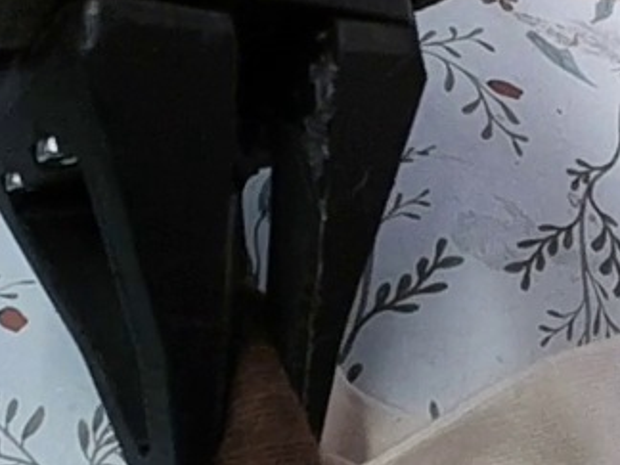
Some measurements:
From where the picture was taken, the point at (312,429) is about 0.099 metres away.
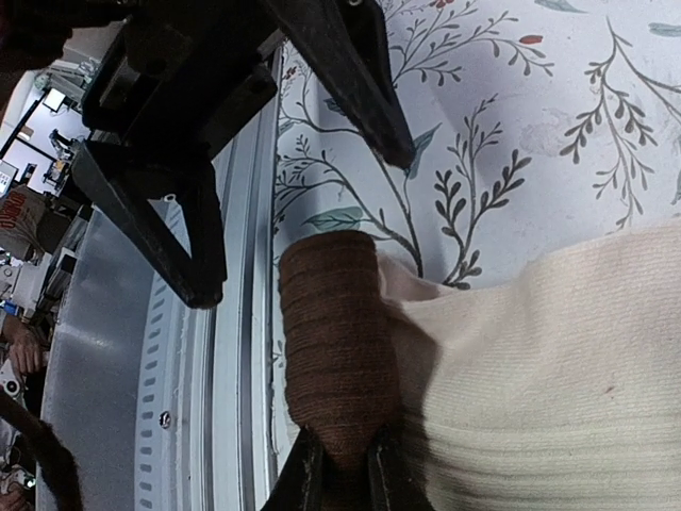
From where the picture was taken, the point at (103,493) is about 0.192 metres away.
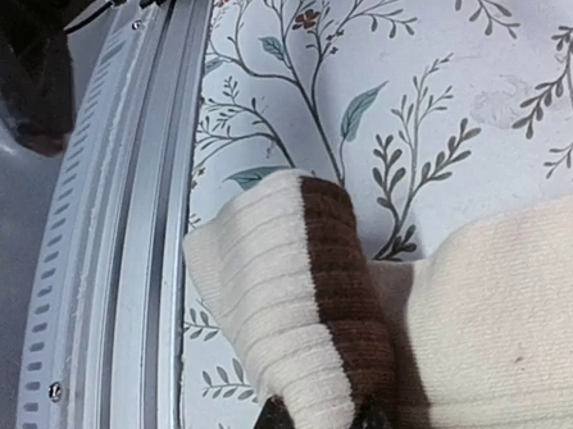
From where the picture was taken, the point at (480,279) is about 0.095 metres away.
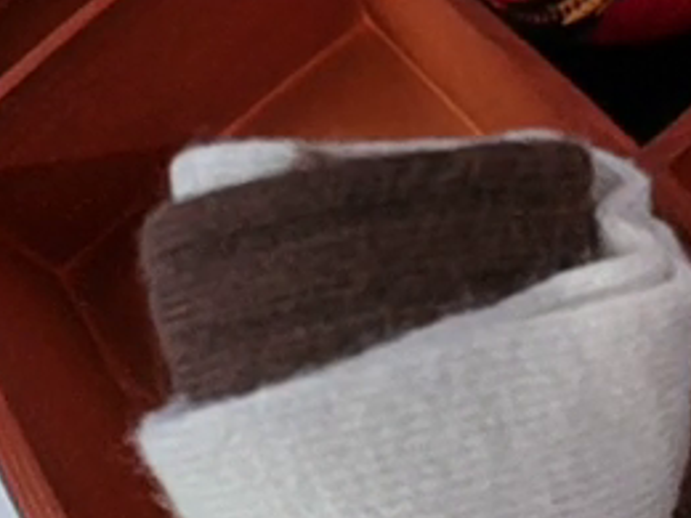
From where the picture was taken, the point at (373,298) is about 0.068 metres away.
